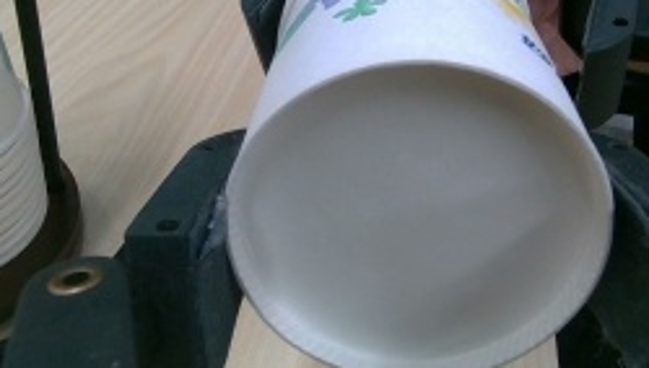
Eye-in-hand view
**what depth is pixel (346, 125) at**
6.8 centimetres

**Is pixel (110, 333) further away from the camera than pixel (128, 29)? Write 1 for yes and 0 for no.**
0

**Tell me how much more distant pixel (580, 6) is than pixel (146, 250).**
9.3 centimetres

